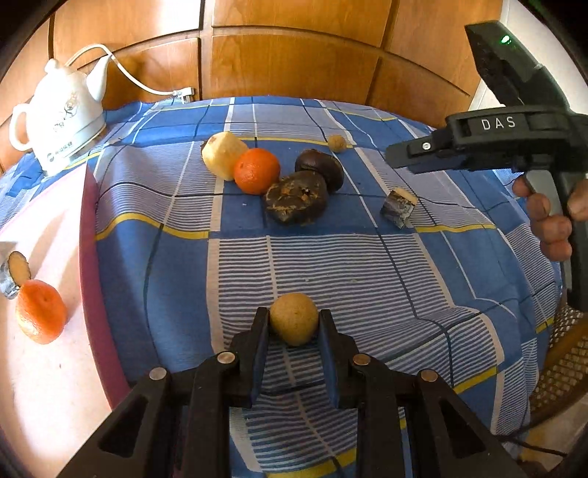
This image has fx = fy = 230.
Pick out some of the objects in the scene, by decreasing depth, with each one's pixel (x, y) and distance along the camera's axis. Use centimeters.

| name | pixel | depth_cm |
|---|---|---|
| white power plug | [186, 95] | 32.4 |
| dark brown chestnut | [328, 166] | 17.6 |
| pale yellow fruit | [220, 153] | 16.6 |
| dark brown chestnut | [301, 196] | 15.3 |
| pale yellow fruit | [294, 317] | 10.5 |

